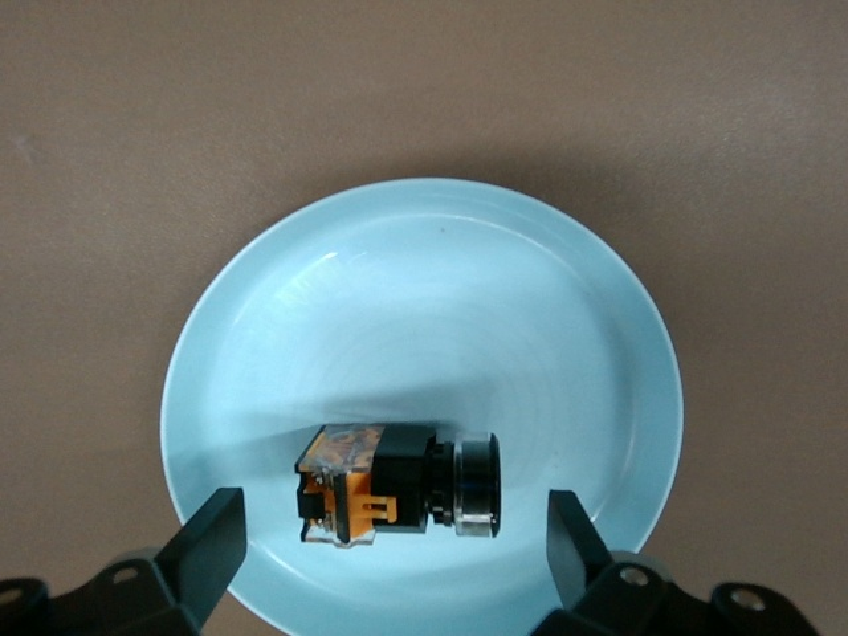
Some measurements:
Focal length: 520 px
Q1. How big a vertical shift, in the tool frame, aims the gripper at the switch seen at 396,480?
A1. 0.5 inches up

